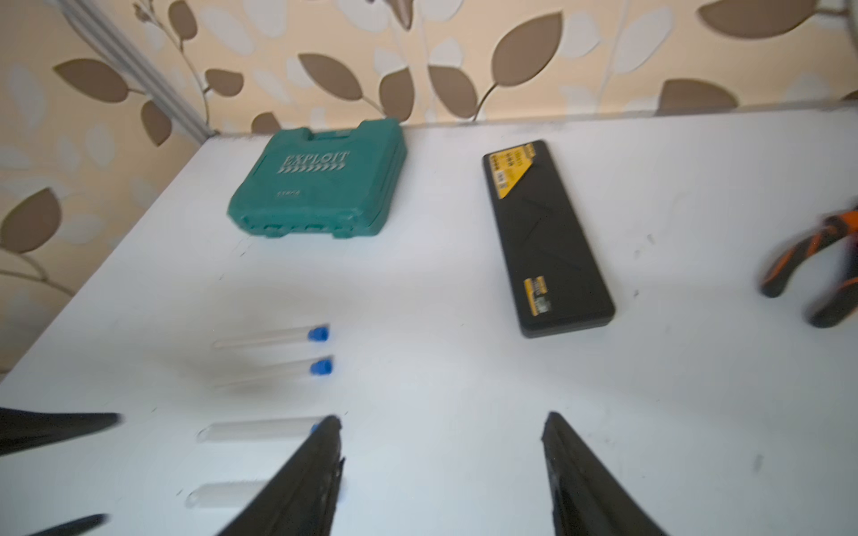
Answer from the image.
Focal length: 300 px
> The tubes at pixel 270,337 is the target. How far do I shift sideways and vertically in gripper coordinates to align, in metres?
The gripper should go 0.214 m left and 0.163 m down.
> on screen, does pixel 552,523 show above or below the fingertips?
In the 2D image, pixel 552,523 is below the fingertips.
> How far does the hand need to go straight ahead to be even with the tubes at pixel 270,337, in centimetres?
Around 23.8 cm to go.
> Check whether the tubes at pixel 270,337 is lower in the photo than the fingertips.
No.
